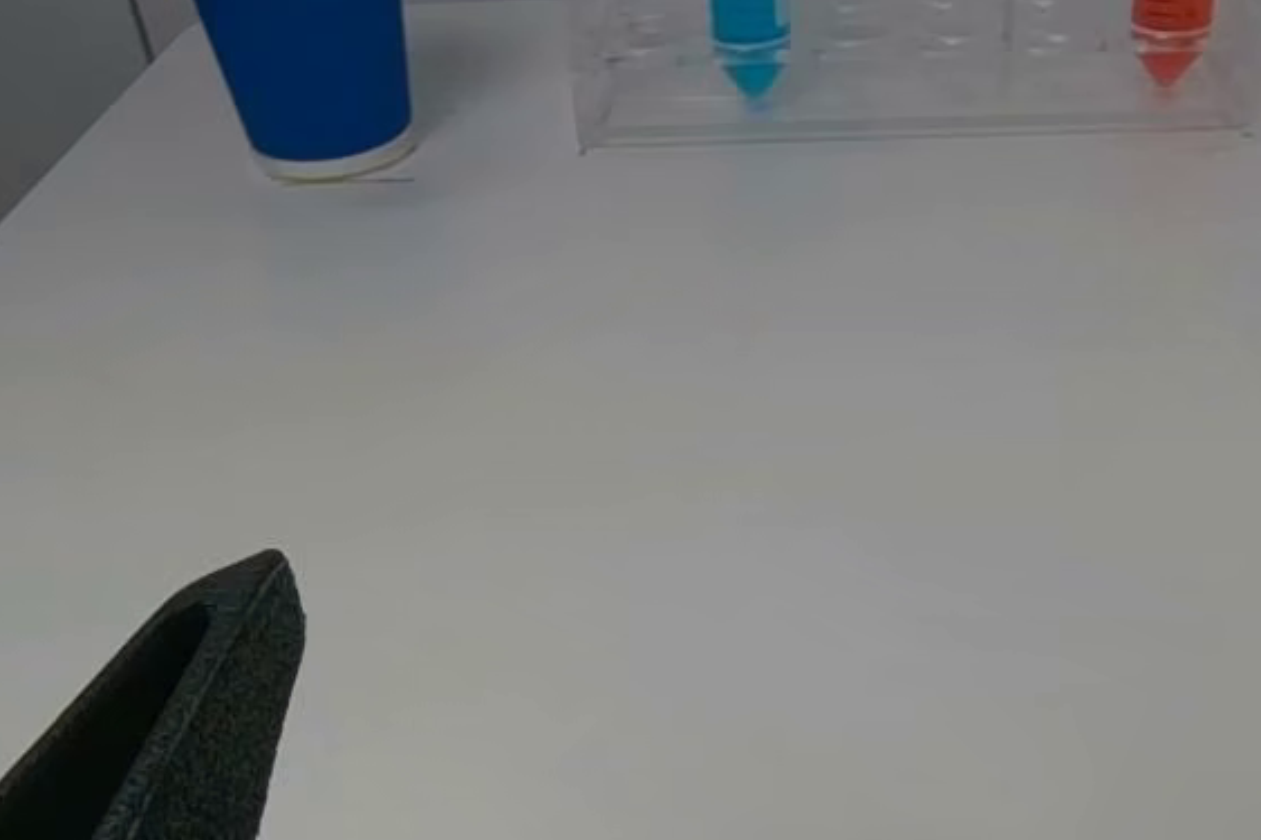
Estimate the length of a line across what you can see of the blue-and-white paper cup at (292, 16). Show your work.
Physical size ~ 6.4 cm
Opposite edges: (205, 23), (402, 8)
Size in the image = sqrt((402 - 205)**2 + (23 - 8)**2) = 198 px
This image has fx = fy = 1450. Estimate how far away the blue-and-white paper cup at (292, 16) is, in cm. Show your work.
Distance from the camera = focal length * physical size / size in the image = 1450 * 6.4 / 198 = 46.9 cm
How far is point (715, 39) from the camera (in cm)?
51.4
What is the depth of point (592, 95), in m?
0.521
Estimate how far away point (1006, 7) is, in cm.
52.1
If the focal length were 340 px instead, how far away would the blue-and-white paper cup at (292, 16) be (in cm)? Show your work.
Distance from the camera = focal length * physical size / size in the image = 340 * 6.4 / 198 = 11.0 cm
